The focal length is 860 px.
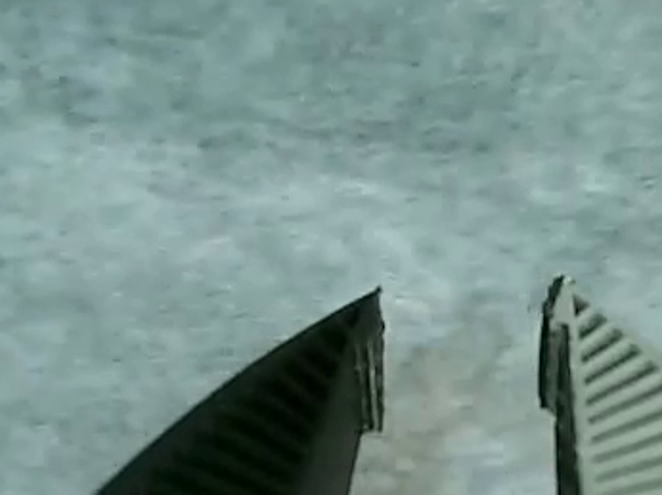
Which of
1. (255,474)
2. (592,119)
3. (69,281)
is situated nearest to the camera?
(255,474)

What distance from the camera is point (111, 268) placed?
5.86 inches

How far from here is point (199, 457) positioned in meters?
0.100

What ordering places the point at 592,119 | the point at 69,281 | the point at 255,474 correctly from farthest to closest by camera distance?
the point at 69,281 → the point at 592,119 → the point at 255,474

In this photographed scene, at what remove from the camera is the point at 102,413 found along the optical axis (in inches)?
6.52

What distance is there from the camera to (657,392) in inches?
3.97

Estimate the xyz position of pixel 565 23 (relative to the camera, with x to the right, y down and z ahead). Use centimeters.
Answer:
(3.3, -3.2, 11.9)

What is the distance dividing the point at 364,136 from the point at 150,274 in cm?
4.4

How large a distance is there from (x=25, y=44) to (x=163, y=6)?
22 millimetres

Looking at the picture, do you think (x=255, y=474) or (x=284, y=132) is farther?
(x=284, y=132)

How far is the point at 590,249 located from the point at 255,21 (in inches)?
2.52

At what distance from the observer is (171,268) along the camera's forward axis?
0.148 m

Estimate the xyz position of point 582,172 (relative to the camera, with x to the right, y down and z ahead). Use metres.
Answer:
(0.039, -0.012, 0.131)

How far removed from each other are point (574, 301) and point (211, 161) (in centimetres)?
5.9

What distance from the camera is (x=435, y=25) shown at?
12.1 cm

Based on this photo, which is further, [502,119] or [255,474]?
[502,119]

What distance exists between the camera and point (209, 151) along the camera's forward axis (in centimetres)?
13.6

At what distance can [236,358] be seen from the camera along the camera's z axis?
156mm

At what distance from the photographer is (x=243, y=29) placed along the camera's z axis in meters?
0.125

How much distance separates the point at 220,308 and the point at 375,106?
1.81 inches

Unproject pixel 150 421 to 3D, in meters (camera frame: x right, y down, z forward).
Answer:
(-0.033, 0.032, 0.166)

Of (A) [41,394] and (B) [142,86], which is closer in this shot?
(B) [142,86]

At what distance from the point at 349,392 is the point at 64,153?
0.059 metres
